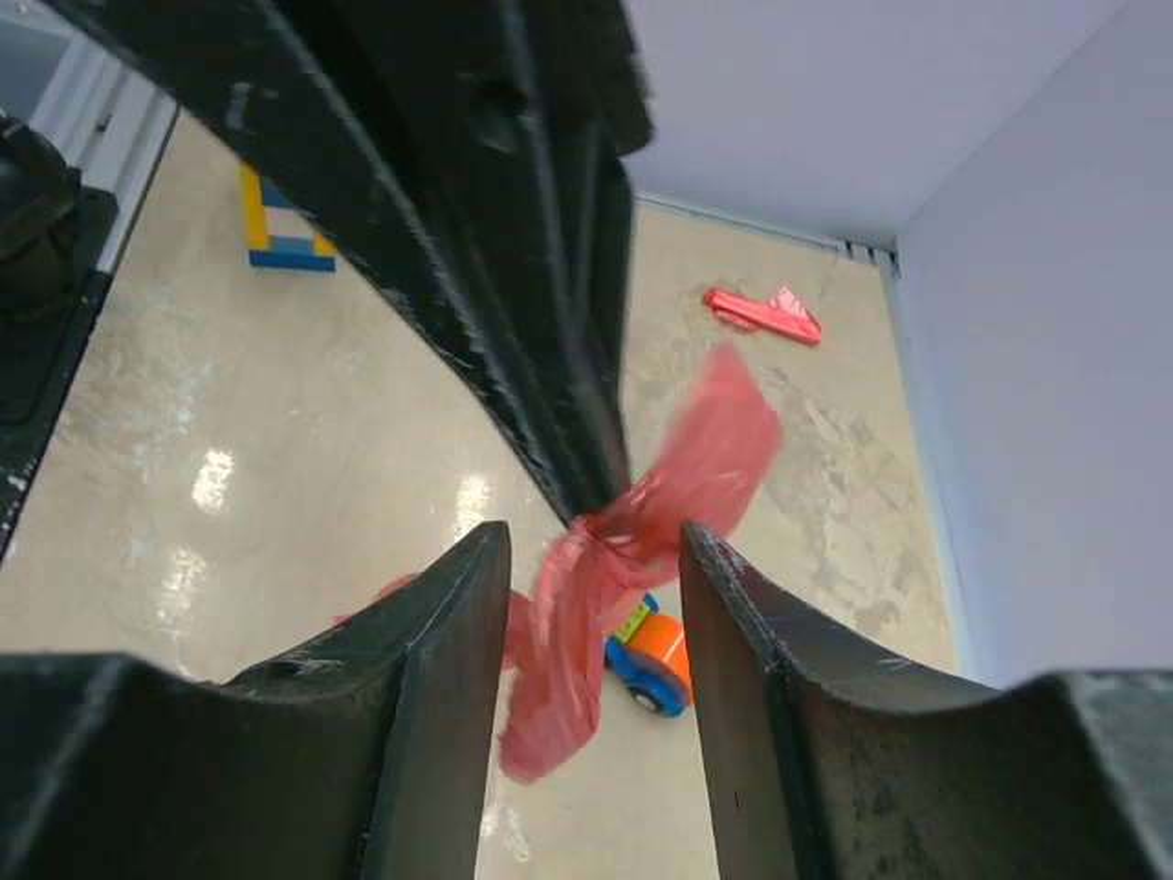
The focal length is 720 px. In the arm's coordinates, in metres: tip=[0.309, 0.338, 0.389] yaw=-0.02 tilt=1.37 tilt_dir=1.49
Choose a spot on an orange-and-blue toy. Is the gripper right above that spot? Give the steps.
Orange-and-blue toy: pixel (646, 651)
Where the gripper would land: (594, 537)
Error right in the picture ≈ 0.139 m
Error up in the picture ≈ 0.055 m, ignoring height (the point only appears below the landing spot because of the viewpoint)
Picture right, in the arm's axes = (cos(yaw), sin(yaw)) = (cos(-0.02), sin(-0.02)) = (1.000, -0.020)
Picture up, in the arm's axes = (-sin(yaw), cos(yaw)) = (0.020, 1.000)
Move = error right * picture right + error up * picture up = 0.139 * (1.000, -0.020) + 0.055 * (0.020, 1.000) = (0.140, 0.052) m
Target = tip + move = (0.309, 0.338) + (0.140, 0.052) = (0.449, 0.390) m
Distance to move = sqrt(0.140^2 + 0.052^2) = 0.149 m
Lined up (within 0.02 m)? 0.149 >= 0.02, so no
